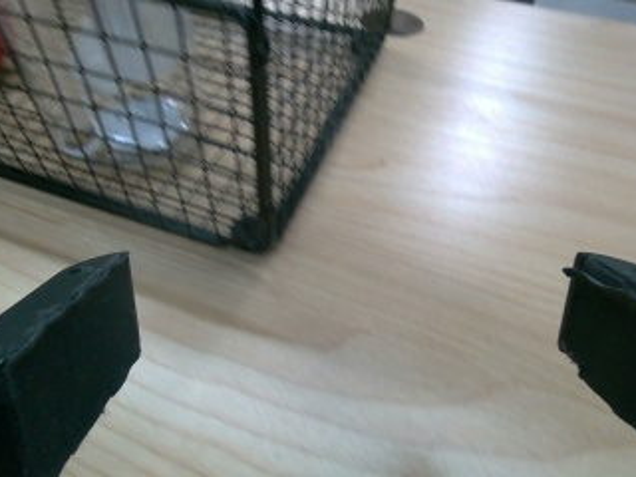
**Camera-to-spot at column 418, row 26 range? Measure in centimeters.**
Depth: 32.2 centimetres.

**I need to know which is nearer the camera, the spot at column 635, row 128 or the spot at column 269, row 338.**
That would be the spot at column 269, row 338.

**How far away from the viewer does the spot at column 291, row 277 sit? Measure in centimeters.**
The depth is 17.5 centimetres.

**which one is more distant the spot at column 100, row 438 or the spot at column 501, row 30**
That's the spot at column 501, row 30.

**the depth at the spot at column 307, row 309? Measure in centimeters.**
It's 16.6 centimetres away.

**Give the 3D distance separating the spot at column 100, row 438 and the spot at column 418, row 26. Measure in centimeters.**
I get 32.4 centimetres.

